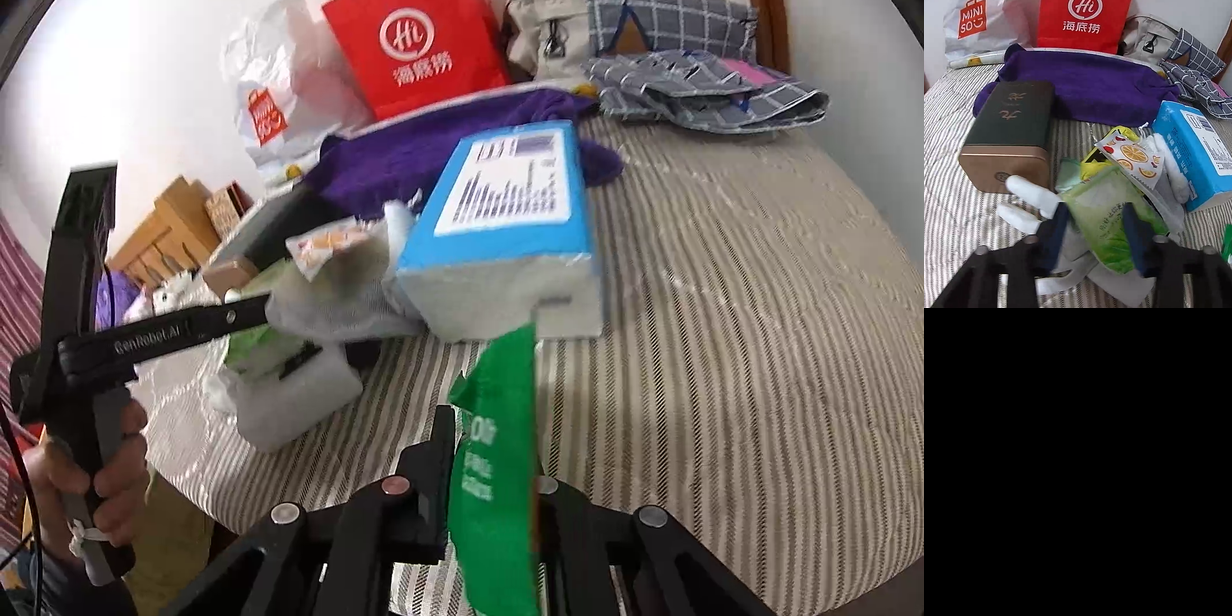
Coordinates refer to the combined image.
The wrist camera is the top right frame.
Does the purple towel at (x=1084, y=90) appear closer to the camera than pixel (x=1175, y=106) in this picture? no
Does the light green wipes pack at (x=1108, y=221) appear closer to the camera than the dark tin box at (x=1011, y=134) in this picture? yes
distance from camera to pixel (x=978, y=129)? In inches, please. Maybe 5.2 inches.
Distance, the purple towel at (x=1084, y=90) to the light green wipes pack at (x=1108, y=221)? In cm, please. About 24.5 centimetres.
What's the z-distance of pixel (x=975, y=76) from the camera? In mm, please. It's roughly 315 millimetres from the lens.
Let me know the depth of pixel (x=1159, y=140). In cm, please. Looks like 17.6 centimetres.
